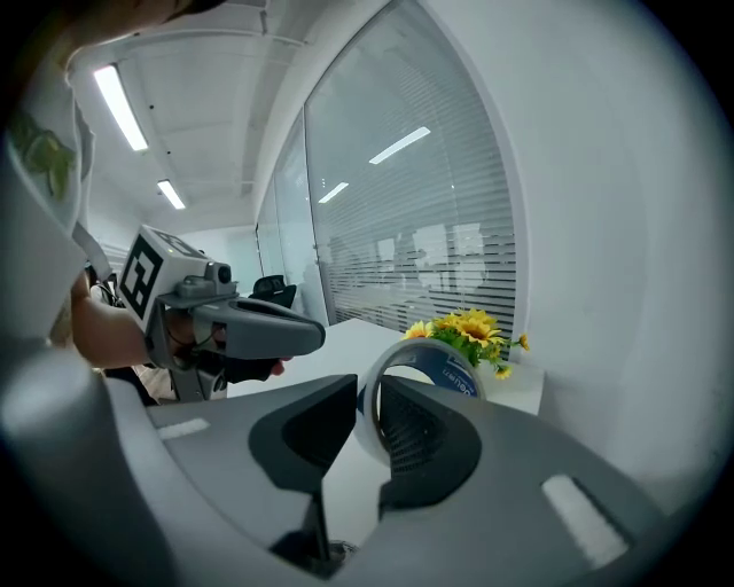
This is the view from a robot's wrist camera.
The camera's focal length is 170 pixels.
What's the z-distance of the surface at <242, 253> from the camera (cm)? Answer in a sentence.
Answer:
The estimated depth of the surface at <242, 253> from the camera is 380.1 cm.
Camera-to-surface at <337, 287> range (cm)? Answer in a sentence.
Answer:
Looking through the camera, the surface at <337, 287> is about 102.9 cm away.
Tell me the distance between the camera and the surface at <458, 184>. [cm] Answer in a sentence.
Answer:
The surface at <458, 184> has a depth from the camera of 39.9 cm.
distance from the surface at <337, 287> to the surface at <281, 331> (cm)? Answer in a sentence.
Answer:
In the real scene, the surface at <337, 287> and the surface at <281, 331> are separated by 91.6 cm, point to point.
